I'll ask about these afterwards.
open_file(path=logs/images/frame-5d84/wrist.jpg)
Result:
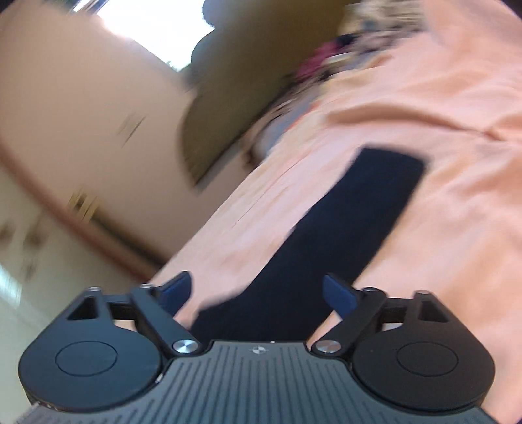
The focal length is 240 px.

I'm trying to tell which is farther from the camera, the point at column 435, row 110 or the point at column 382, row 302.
the point at column 435, row 110

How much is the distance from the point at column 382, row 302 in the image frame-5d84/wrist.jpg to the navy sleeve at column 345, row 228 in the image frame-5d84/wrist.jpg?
14.6 centimeters

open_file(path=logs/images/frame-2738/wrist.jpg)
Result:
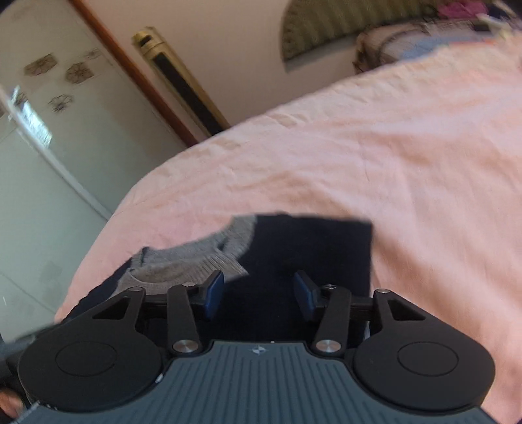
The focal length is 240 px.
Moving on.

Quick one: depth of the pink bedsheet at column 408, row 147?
19.0 centimeters

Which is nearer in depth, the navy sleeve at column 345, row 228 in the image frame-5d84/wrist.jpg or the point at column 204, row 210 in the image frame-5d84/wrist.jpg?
the navy sleeve at column 345, row 228 in the image frame-5d84/wrist.jpg

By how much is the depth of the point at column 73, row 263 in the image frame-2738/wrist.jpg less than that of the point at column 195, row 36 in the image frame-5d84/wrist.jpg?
36.6 centimeters

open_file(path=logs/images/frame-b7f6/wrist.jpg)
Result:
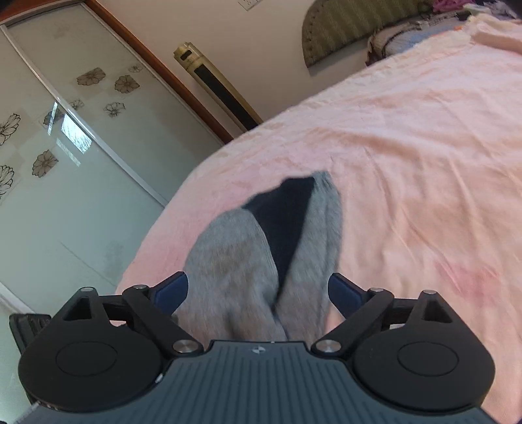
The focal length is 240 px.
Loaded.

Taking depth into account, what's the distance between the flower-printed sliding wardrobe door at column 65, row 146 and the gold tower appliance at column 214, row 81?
82.6 centimeters

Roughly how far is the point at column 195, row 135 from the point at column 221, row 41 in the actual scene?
63.2 centimeters

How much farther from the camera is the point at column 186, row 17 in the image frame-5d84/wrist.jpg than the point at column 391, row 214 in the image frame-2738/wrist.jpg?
83.4 centimeters

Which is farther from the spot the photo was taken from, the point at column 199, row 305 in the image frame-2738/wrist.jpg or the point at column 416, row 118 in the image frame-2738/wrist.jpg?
the point at column 416, row 118 in the image frame-2738/wrist.jpg

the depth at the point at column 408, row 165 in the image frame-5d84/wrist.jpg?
19.4 centimeters

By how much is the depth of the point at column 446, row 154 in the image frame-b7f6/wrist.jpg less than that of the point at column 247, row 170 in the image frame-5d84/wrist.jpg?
118.4 centimeters

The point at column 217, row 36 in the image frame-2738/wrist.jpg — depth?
94.2 centimeters

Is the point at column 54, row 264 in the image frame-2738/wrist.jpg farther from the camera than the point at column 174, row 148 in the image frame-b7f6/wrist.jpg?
no

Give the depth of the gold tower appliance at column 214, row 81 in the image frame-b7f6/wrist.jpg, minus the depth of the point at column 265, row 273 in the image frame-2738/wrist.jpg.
97.7 centimeters

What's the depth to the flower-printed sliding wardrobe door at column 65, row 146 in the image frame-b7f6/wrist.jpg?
75.2 centimeters

